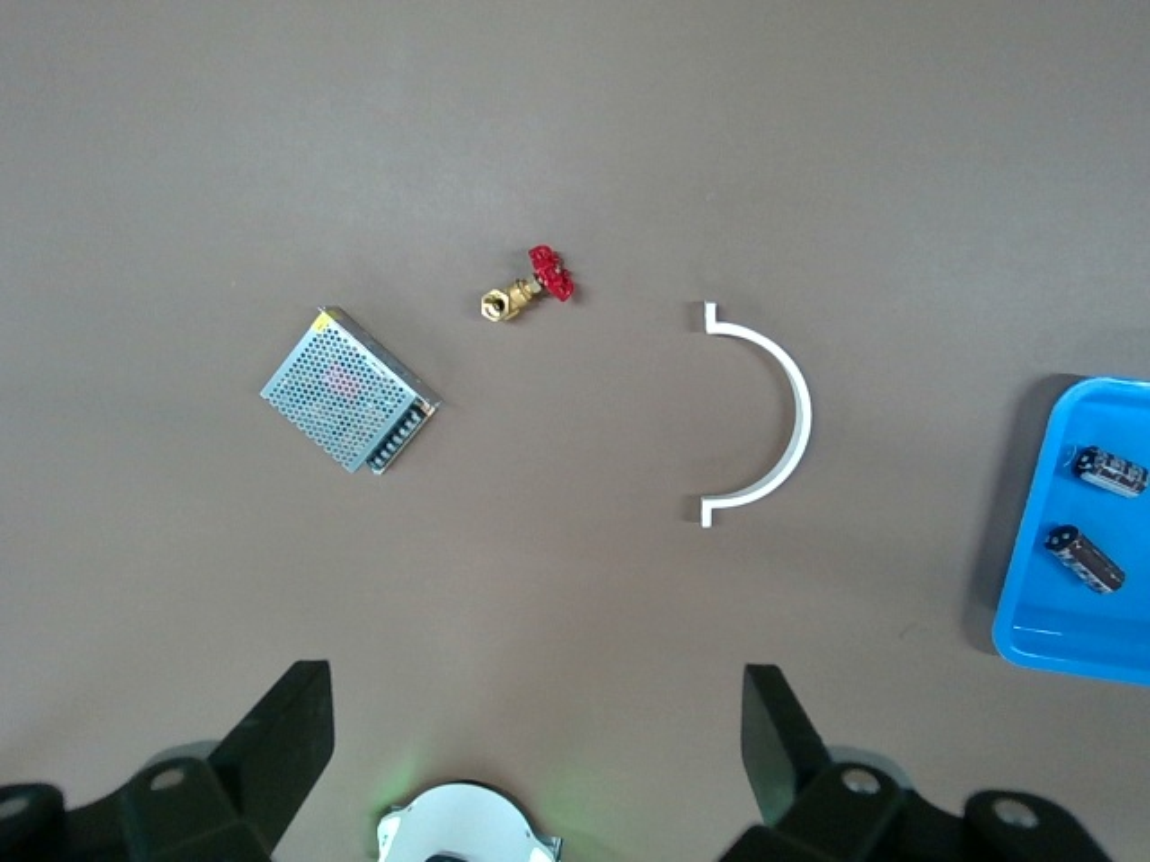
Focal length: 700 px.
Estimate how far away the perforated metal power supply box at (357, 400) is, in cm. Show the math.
Actual size ≈ 12.8 cm
Edges: (295, 347), (407, 443)
Size in pixels = √((407 − 295)² + (443 − 347)²) = 148 px
Distance = focal length × actual size / size in pixels = 700 × 12.8 / 148 = 60.5 cm
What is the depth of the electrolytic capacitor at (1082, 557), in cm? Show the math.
Actual size ≈ 7.4 cm
Edges: (1054, 530), (1117, 589)
Size in pixels = √((1117 − 1054)² + (589 − 530)²) = 86 px
Distance = focal length × actual size / size in pixels = 700 × 7.4 / 86 = 60.2 cm
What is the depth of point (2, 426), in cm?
69.0
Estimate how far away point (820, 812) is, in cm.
9.8
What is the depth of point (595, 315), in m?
0.617
